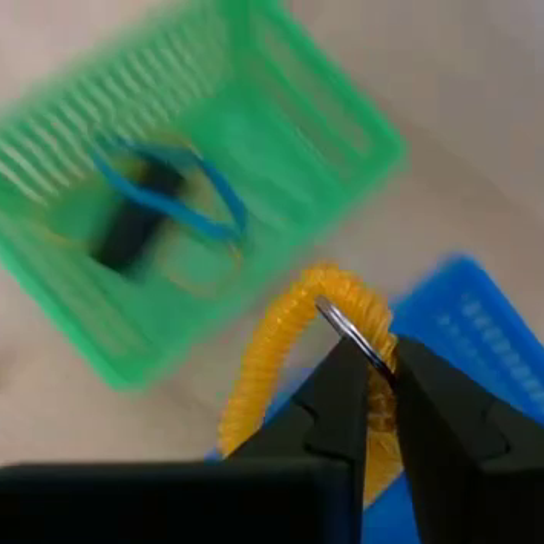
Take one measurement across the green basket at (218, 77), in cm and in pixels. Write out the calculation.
Physical size ≈ 15.1 cm
Opposite edges: (26, 288), (309, 39)
Size in pixels = √((309 − 26)² + (288 − 39)²) = 377 px
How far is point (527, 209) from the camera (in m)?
0.289
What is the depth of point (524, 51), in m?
0.309
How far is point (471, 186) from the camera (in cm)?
28.5
